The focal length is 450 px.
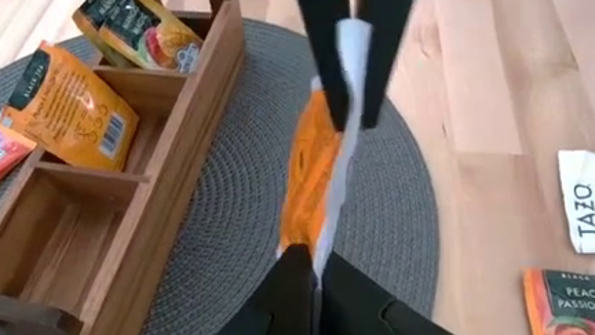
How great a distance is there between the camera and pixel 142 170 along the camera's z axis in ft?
0.887

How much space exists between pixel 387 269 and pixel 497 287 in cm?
5.6

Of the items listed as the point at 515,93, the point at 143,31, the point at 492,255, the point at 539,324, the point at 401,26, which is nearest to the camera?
the point at 401,26

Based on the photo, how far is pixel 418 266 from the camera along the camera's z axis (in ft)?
0.785

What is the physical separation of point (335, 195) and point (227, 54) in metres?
0.227

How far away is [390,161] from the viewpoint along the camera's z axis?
281 millimetres

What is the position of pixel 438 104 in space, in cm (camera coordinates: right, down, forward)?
(9.5, -4.2, 31.1)

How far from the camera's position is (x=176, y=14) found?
0.317 metres

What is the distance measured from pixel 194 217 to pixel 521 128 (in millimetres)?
214

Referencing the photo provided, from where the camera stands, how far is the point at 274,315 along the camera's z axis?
68 millimetres

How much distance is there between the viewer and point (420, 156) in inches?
11.12

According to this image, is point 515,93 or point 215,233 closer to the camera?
point 215,233

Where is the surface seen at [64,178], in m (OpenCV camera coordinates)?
(-0.125, 0.006, 0.229)

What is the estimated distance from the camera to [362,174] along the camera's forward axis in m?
0.276

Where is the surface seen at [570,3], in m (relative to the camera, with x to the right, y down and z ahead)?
(0.215, -0.129, 0.370)

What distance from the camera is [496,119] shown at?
0.988 feet

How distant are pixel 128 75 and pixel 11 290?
13.6 centimetres

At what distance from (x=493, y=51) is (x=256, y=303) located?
0.325 metres

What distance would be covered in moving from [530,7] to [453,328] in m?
0.275

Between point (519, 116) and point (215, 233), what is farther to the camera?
point (519, 116)

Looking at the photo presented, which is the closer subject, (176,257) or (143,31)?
(176,257)

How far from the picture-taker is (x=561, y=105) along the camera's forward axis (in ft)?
1.007

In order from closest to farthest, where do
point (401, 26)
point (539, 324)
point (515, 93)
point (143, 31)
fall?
point (401, 26)
point (539, 324)
point (143, 31)
point (515, 93)
